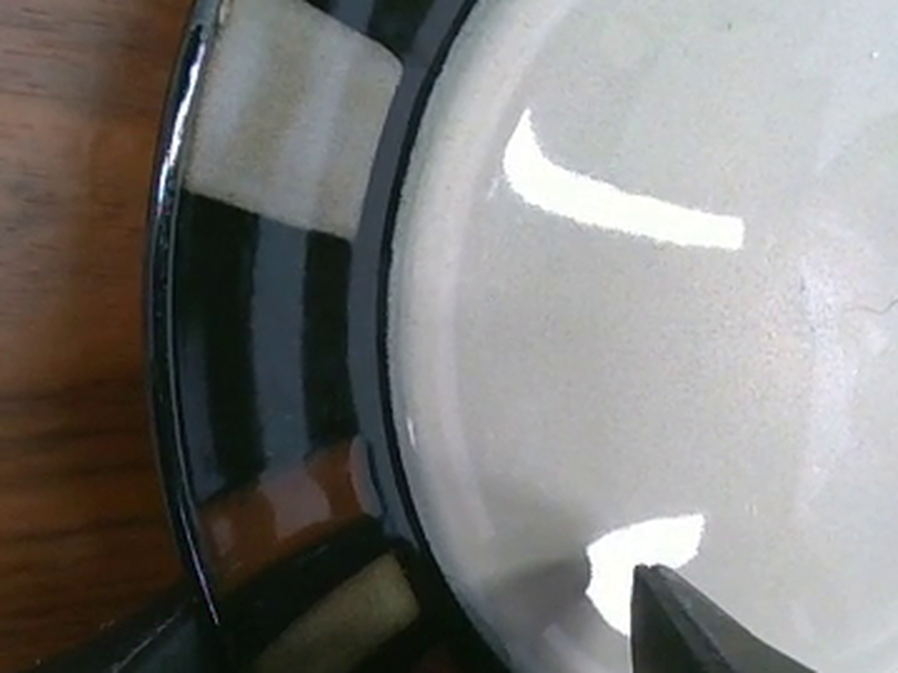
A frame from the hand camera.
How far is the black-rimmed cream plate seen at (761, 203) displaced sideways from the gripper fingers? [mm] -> Estimate: 57 millimetres to the right.
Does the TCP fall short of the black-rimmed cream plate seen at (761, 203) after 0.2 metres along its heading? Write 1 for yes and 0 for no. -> 0
